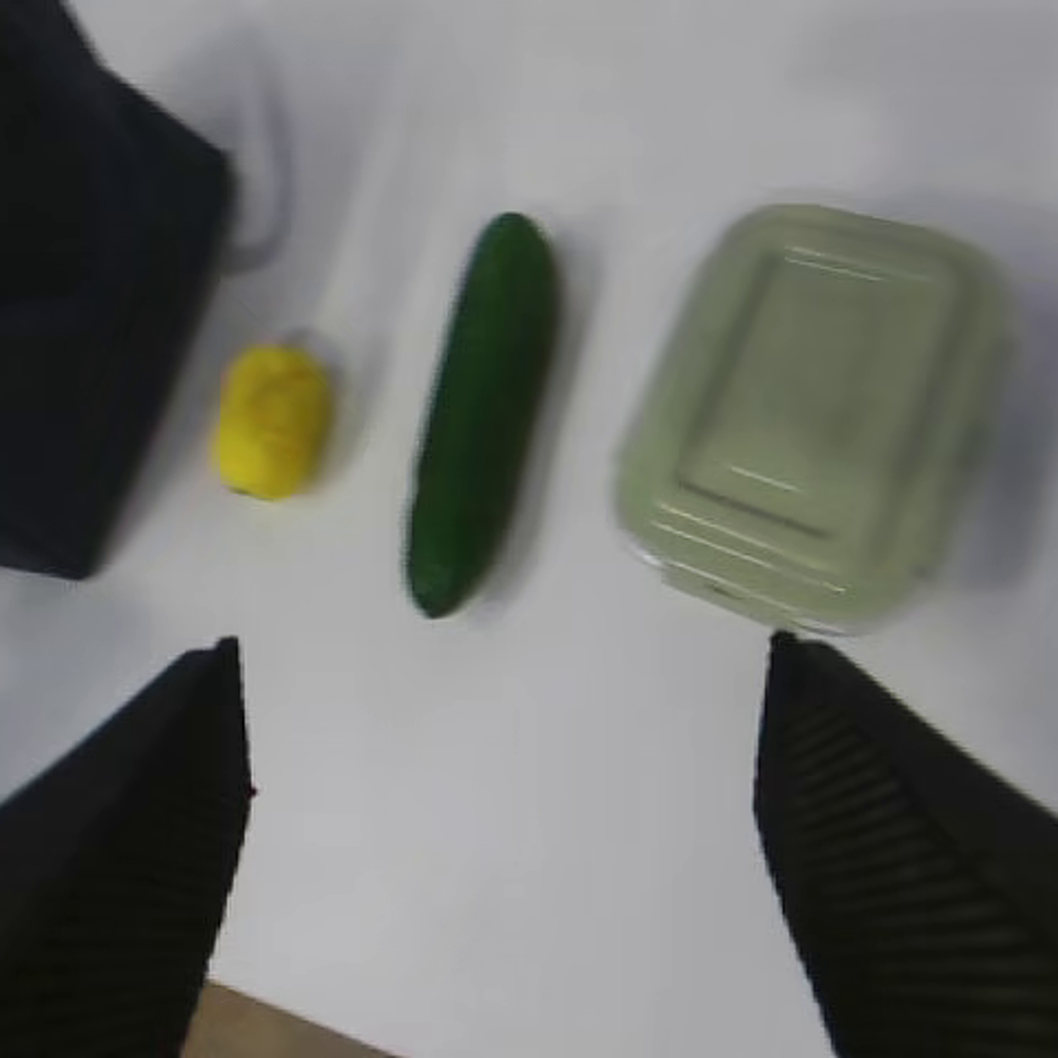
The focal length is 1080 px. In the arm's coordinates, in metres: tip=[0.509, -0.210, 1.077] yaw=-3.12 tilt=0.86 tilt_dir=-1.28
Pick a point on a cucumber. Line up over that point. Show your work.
Cucumber: pixel (483, 406)
Spot straight below the gripper: (720, 862)
Gap right in the picture ~ -0.073 m
Gap up in the picture ~ 0.168 m
Picture right, in the arm's axes = (cos(yaw), sin(yaw)) = (cos(-3.12), sin(-3.12)) = (-1.000, -0.022)
Picture up, in the arm's axes = (-sin(yaw), cos(yaw)) = (0.022, -1.000)
Move = gap right * picture right + gap up * picture up = -0.073 * (-1.000, -0.022) + 0.168 * (0.022, -1.000) = (0.077, -0.166) m
New position = tip + move = (0.509, -0.210) + (0.077, -0.166) = (0.586, -0.376) m
Length of the move = sqrt(0.077**2 + (-0.166)**2) = 0.183 m
Lined up before moving (within 0.02 m)? 0.183 >= 0.02, so no
